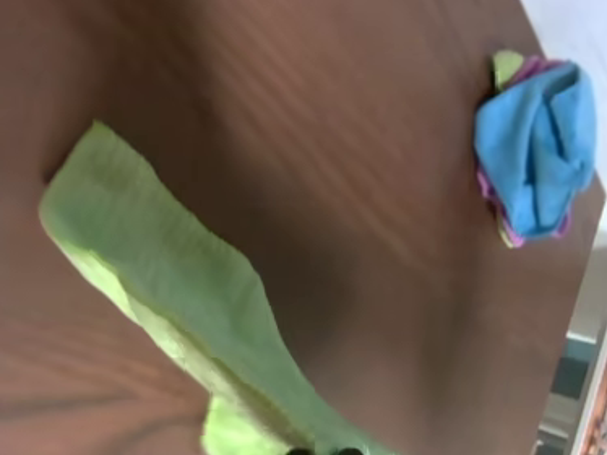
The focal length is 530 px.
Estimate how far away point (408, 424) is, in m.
0.594
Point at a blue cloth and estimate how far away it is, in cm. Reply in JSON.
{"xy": [536, 121], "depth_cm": 54.9}
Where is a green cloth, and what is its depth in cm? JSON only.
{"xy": [172, 275], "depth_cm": 31.9}
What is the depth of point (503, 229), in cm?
65.2
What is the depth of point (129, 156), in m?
0.298
